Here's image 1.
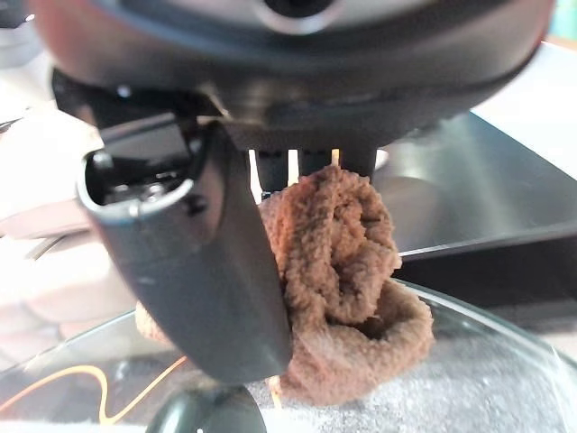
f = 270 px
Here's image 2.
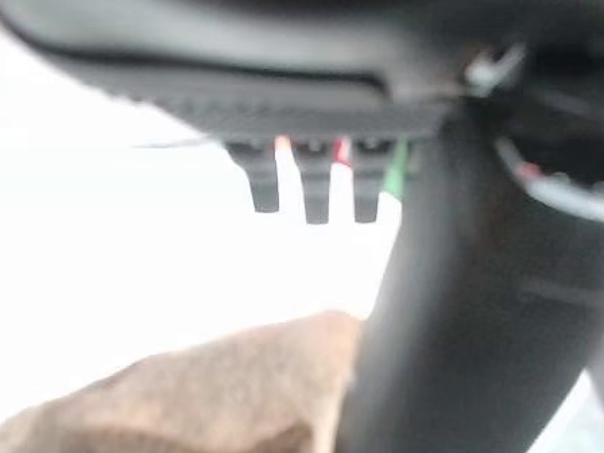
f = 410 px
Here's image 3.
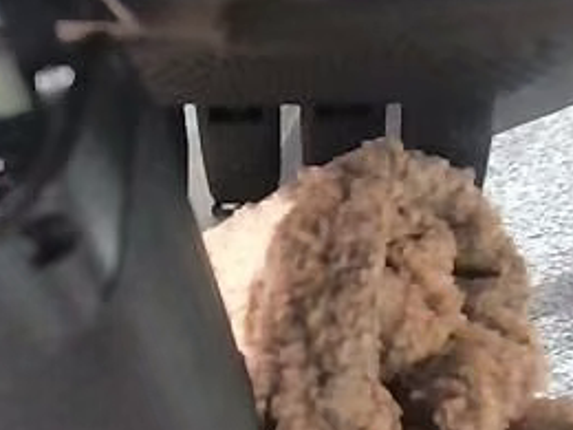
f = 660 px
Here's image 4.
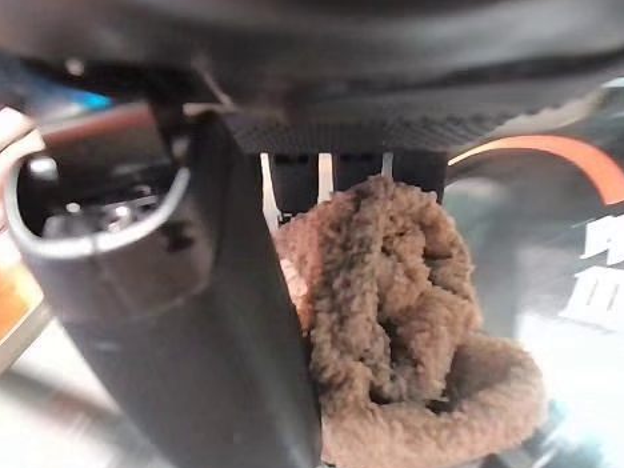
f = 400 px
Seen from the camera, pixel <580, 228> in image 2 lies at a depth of 44 mm.
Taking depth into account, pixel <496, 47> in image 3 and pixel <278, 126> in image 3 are 58 mm apart.
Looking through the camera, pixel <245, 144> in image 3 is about 123 mm away.
